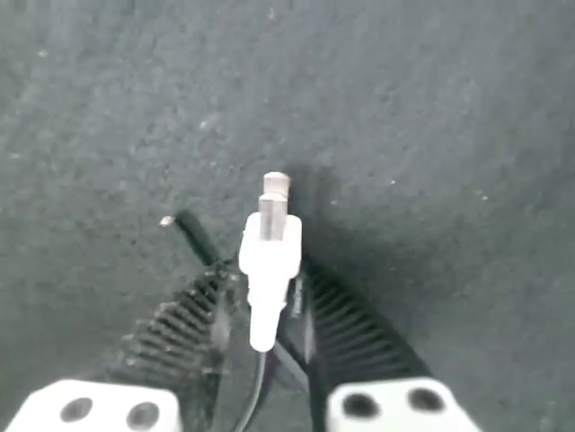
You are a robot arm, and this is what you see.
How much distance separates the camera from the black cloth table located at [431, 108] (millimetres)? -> 101
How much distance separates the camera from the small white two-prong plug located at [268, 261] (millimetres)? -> 105
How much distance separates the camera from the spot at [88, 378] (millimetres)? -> 80
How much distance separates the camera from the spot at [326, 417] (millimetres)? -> 74
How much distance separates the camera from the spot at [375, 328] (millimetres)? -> 95
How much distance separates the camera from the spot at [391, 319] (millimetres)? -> 127
